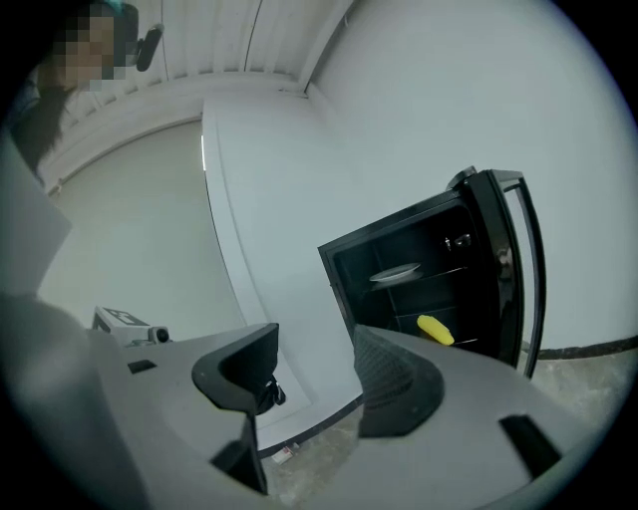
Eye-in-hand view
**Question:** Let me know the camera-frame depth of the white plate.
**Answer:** 46.9 centimetres

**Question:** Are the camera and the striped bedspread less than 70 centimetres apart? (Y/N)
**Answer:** not in the image

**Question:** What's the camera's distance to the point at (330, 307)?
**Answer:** 83.2 centimetres

